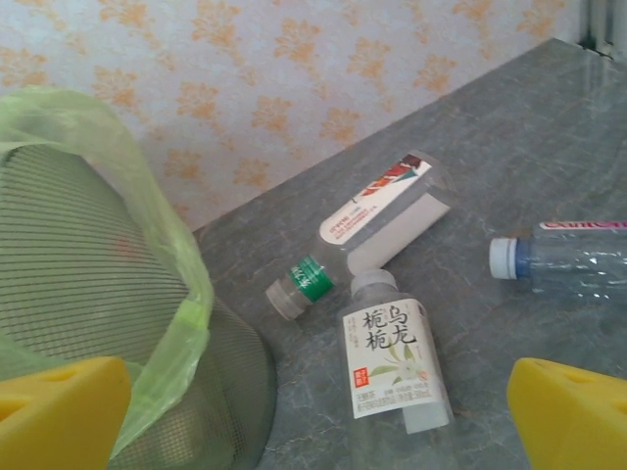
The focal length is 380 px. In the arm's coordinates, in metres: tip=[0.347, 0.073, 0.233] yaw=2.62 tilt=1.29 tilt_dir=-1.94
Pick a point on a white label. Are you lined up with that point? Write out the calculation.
White label: pixel (393, 372)
Spot straight below the gripper: below the picture
Error right in the picture ≈ -0.029 m
Error up in the picture ≈ 0.076 m
Picture right, in the arm's axes = (cos(yaw), sin(yaw)) = (cos(2.62), sin(2.62)) = (-0.867, 0.498)
Picture up, in the arm's axes = (-sin(yaw), cos(yaw)) = (-0.498, -0.867)
Move = error right · picture right + error up · picture up = -0.029 · (-0.867, 0.498) + 0.076 · (-0.498, -0.867) = (-0.013, -0.080) m
Goal = tip + move = (0.347, 0.073) + (-0.013, -0.080) = (0.334, -0.007) m
Length of the move = √((-0.013)² + (-0.080)²) = 0.081 m
Lined up (within 0.02 m)? 0.081 ≥ 0.02, so no
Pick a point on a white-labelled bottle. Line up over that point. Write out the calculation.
White-labelled bottle: pixel (408, 200)
Spot straight below the gripper: below the picture
Error right in the picture ≈ 0.010 m
Error up in the picture ≈ 0.231 m
Picture right, in the arm's axes = (cos(yaw), sin(yaw)) = (cos(2.62), sin(2.62)) = (-0.867, 0.498)
Picture up, in the arm's axes = (-sin(yaw), cos(yaw)) = (-0.498, -0.867)
Move = error right · picture right + error up · picture up = 0.010 · (-0.867, 0.498) + 0.231 · (-0.498, -0.867) = (-0.124, -0.195) m
Goal = tip + move = (0.347, 0.073) + (-0.124, -0.195) = (0.223, -0.122) m
Length of the move = √((-0.124)² + (-0.195)²) = 0.231 m
Lined up before the move (within 0.02 m)? 0.231 ≥ 0.02, so no
